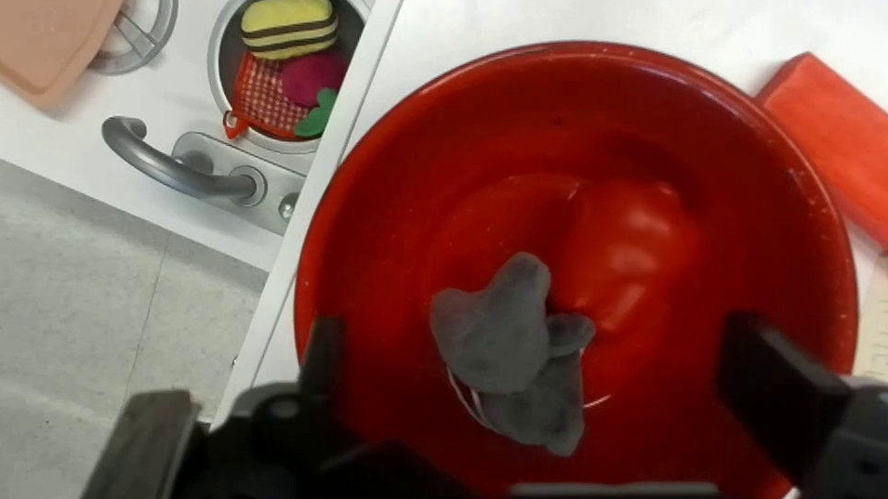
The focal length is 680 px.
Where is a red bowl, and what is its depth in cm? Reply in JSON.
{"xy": [385, 220], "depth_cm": 21.1}
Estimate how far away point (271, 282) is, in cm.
25.7
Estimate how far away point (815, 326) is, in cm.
19.5
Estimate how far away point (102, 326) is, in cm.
117.8
